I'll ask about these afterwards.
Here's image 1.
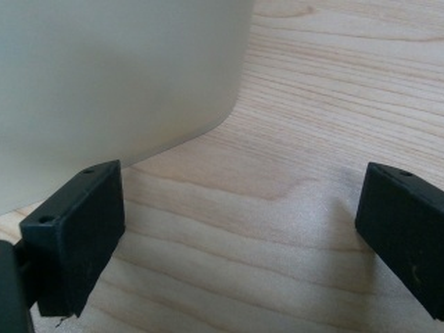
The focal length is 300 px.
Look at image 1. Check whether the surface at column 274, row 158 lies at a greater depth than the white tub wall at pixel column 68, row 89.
Yes.

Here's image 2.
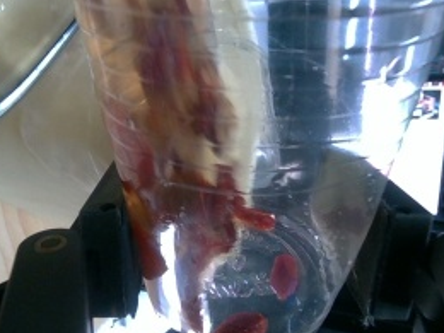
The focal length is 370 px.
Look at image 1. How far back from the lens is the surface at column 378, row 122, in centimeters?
12.0 centimetres.

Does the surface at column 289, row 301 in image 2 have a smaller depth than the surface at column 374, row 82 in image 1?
Yes.

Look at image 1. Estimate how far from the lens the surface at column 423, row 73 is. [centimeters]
13.3 centimetres.

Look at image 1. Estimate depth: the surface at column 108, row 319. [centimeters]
8.4 centimetres.

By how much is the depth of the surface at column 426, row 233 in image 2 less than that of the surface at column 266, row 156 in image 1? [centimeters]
3.5 centimetres.

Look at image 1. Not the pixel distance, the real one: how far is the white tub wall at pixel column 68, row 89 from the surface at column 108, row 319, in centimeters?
6.4 centimetres.

